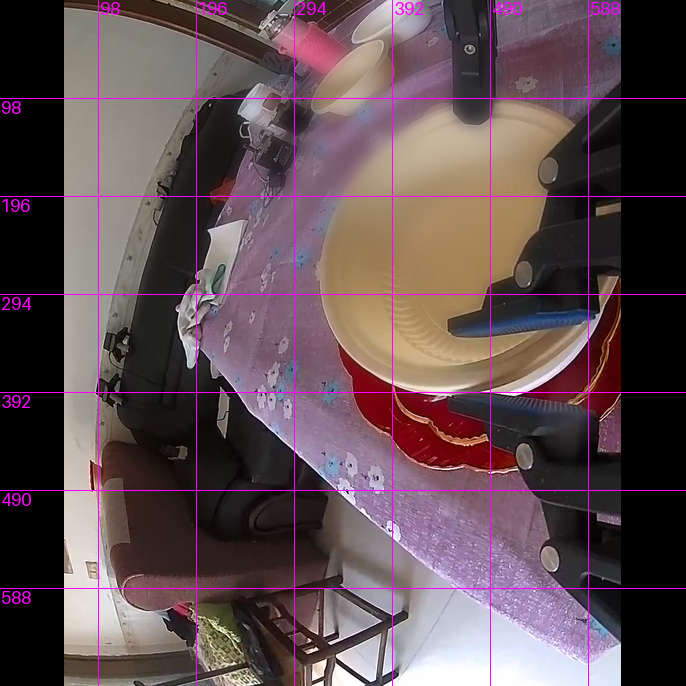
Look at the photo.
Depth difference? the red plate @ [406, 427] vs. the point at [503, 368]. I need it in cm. 9.0 cm
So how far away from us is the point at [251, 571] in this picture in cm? 104.1 cm
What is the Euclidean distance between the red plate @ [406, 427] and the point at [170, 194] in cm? 172.0 cm
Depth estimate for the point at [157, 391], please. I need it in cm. 144.4 cm
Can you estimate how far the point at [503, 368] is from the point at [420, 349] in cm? 4.7 cm
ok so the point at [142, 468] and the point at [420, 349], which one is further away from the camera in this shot the point at [142, 468]
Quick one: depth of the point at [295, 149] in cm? 52.4 cm
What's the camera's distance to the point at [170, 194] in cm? 142.5 cm
